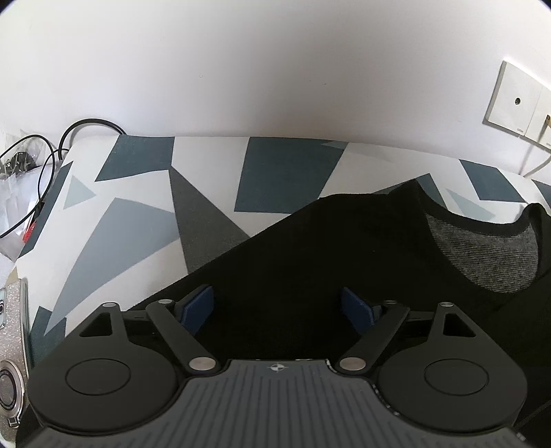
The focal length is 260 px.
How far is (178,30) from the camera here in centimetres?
19.0

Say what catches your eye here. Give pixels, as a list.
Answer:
- neckline [482,255]
- wall plate [513,100]
- glittery phone case [12,345]
- black garment [310,269]

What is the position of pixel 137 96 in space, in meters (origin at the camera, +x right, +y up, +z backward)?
(-0.171, 0.160, -0.249)

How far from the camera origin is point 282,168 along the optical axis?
0.792 ft

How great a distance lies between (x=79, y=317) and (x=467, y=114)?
0.441 m

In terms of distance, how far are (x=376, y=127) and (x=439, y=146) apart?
92 millimetres

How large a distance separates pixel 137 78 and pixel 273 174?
205 millimetres

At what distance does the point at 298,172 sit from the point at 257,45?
0.136 meters

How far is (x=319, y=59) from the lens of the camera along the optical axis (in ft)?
0.692

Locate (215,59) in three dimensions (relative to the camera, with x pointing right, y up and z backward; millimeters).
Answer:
(-64, 173, -218)

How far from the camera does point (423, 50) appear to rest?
0.593 ft

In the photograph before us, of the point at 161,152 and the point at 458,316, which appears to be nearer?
the point at 458,316

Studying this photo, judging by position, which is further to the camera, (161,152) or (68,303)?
(161,152)

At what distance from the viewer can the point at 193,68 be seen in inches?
8.85

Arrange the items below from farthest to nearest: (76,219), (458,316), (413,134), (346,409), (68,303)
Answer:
1. (413,134)
2. (76,219)
3. (68,303)
4. (458,316)
5. (346,409)

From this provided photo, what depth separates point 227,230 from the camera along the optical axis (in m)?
0.195

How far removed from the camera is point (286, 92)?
243mm

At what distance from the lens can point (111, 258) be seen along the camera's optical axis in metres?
0.181
